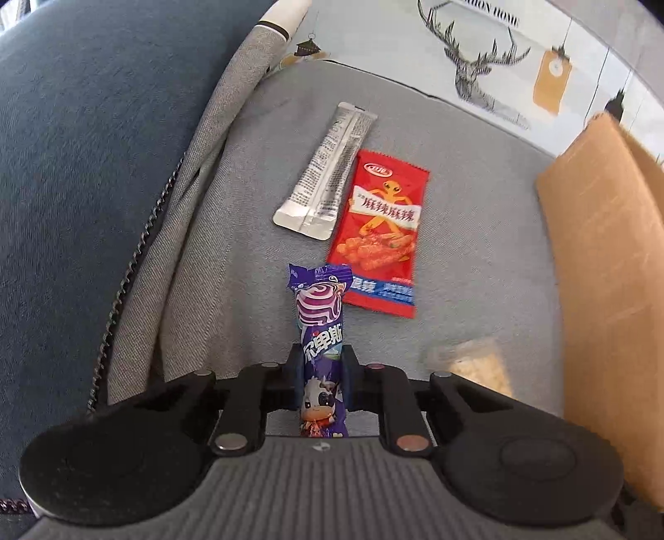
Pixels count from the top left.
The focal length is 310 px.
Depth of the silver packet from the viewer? I'd say 227 mm.
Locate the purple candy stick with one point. [320, 345]
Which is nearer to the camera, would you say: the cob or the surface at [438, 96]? The camera can't see the cob from here.
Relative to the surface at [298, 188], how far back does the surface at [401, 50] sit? It's 121 mm farther away.
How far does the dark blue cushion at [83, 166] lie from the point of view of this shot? Depth: 92 mm.
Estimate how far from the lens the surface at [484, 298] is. The surface at [484, 298] sits about 215 mm away.
